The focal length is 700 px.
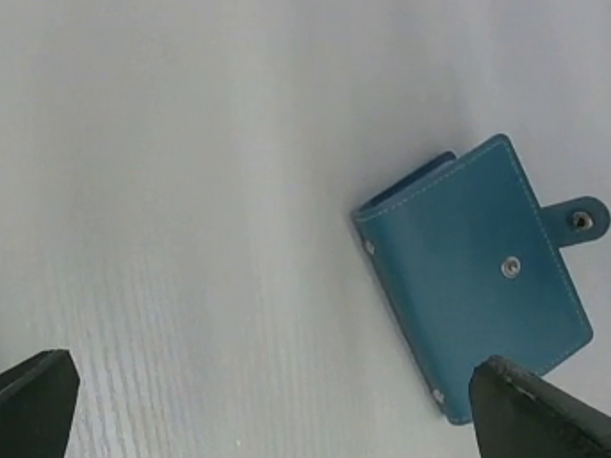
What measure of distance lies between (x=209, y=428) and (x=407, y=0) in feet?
0.71

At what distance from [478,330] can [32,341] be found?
18.1 cm

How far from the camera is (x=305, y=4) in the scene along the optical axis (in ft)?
0.98

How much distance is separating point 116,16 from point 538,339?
8.51 inches

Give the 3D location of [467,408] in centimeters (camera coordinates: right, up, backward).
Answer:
(7.0, -7.8, -29.9)

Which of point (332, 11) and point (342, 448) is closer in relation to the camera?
point (342, 448)

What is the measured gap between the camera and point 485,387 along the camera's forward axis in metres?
0.14

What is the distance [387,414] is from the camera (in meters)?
0.29

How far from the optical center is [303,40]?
0.968ft

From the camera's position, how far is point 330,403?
27.4 centimetres

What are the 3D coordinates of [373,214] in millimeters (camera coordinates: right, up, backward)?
(27, 5, -284)

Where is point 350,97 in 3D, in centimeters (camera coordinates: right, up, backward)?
(1.9, 5.6, -30.6)

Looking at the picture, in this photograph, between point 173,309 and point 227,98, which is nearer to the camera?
point 173,309

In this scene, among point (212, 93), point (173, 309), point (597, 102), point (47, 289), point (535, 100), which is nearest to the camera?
point (47, 289)

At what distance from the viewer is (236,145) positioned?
265 mm

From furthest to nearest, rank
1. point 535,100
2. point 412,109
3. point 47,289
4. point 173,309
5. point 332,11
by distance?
point 535,100 → point 412,109 → point 332,11 → point 173,309 → point 47,289

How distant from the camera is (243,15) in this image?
27.8 centimetres

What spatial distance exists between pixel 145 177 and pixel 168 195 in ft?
0.03

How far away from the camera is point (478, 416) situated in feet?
0.47

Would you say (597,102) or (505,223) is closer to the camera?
(505,223)

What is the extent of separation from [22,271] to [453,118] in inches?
8.63

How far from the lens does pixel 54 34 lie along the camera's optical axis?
0.749 ft

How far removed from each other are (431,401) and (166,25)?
0.629 feet
